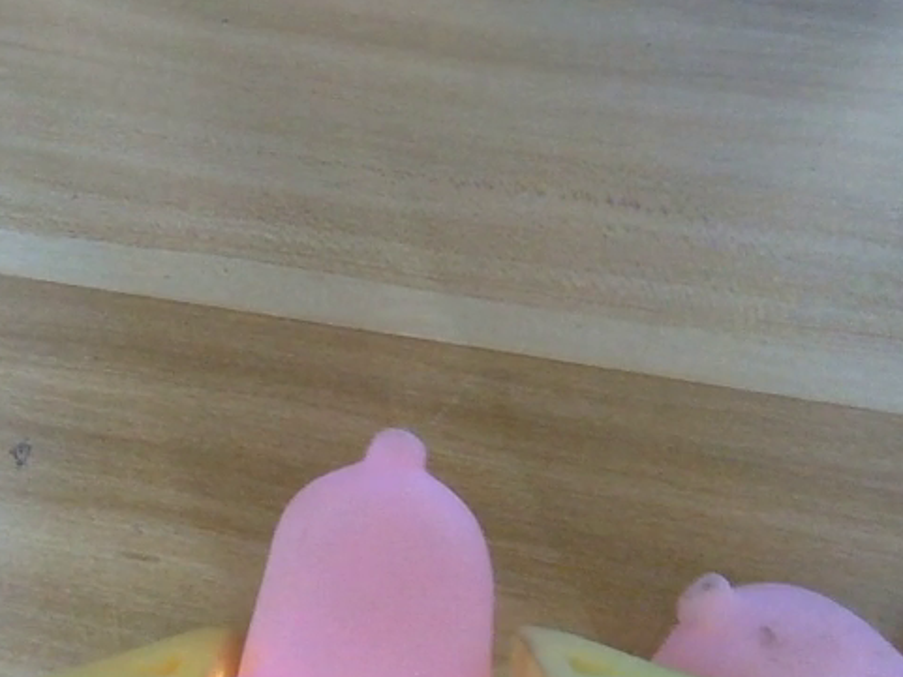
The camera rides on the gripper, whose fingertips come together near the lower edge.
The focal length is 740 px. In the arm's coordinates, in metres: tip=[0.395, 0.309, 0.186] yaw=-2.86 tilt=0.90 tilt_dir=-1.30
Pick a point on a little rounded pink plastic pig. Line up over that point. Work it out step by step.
Little rounded pink plastic pig: at (776, 644)
Where the gripper would land: (376, 664)
Offset right in the image ≈ 0.042 m
Offset up in the image ≈ 0.000 m
Image right, in the arm's axes = (cos(yaw), sin(yaw)) = (cos(-2.86), sin(-2.86)) = (-0.961, -0.278)
Image up, in the arm's axes = (-sin(yaw), cos(yaw)) = (0.278, -0.961)
Move = offset right * image right + offset up * image up = 0.042 * (-0.961, -0.278) + 0.000 * (0.278, -0.961) = (-0.040, -0.012) m
Goal = tip + move = (0.395, 0.309) + (-0.040, -0.012) = (0.355, 0.297) m
Distance to move = sqrt((-0.040)^2 + (-0.012)^2) = 0.042 m
Lined up already (within 0.02 m)? 0.042 >= 0.02, so no
